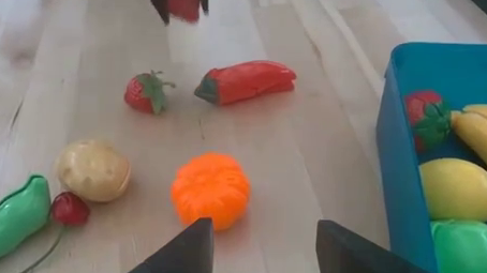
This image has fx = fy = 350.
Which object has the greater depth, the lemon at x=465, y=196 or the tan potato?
the tan potato
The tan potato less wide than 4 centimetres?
no
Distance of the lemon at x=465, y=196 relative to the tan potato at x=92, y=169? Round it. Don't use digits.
twenty-three centimetres
